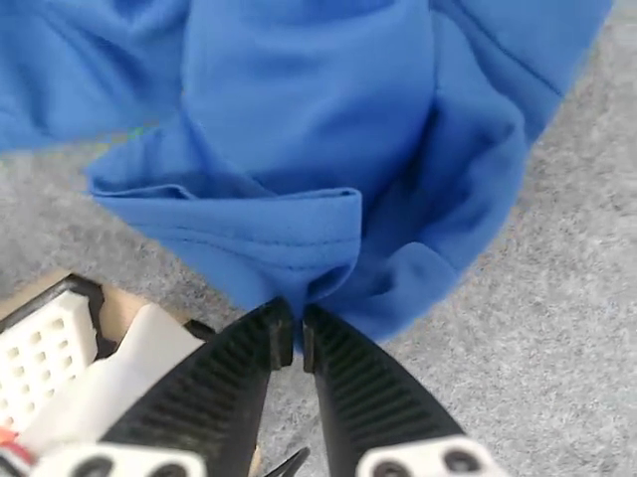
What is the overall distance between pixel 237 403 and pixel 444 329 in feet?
0.510

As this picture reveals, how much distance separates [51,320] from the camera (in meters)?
0.178

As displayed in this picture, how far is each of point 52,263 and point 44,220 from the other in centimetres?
1.9

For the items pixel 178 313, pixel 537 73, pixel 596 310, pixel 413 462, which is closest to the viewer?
pixel 413 462

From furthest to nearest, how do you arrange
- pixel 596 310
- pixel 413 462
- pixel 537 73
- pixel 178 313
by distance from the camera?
pixel 596 310 > pixel 178 313 > pixel 537 73 > pixel 413 462

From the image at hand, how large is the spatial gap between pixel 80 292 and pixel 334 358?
133 mm

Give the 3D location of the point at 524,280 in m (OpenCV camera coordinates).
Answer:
(0.098, 0.021, 0.225)

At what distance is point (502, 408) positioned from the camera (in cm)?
24.7

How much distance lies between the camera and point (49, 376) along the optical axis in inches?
7.22

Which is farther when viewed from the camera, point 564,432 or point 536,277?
point 564,432

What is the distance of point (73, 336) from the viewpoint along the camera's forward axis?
18.1 centimetres

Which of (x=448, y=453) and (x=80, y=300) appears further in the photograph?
(x=80, y=300)

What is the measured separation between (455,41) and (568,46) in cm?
4.7

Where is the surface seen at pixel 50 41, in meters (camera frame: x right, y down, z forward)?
(-0.092, -0.066, 0.149)

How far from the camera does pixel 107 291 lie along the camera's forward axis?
19.6 centimetres

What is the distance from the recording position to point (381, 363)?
10.4cm

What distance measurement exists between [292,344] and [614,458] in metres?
0.259

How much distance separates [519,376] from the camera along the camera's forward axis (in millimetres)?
242

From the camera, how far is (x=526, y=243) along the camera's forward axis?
0.716 feet

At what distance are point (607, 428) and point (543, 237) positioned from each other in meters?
0.136

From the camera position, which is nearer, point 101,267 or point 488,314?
point 101,267

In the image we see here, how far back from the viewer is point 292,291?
135 mm

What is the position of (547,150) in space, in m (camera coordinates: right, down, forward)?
(0.100, -0.040, 0.205)
